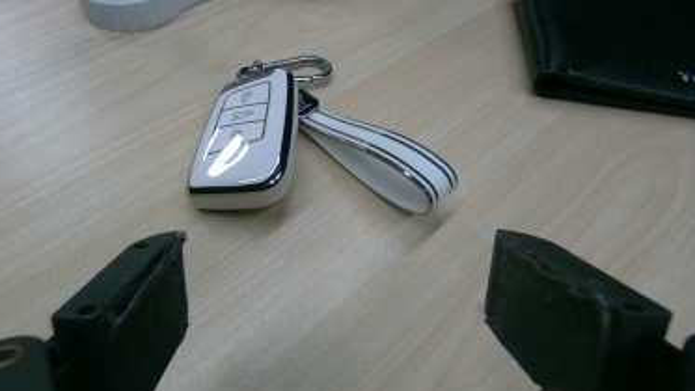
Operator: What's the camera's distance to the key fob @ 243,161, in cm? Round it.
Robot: 15 cm
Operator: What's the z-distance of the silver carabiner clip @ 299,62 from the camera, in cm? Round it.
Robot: 22 cm
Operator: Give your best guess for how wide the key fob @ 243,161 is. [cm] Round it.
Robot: 4 cm
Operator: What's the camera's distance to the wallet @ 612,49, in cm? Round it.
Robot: 22 cm
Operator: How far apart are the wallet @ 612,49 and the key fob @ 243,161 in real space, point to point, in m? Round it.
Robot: 0.21 m
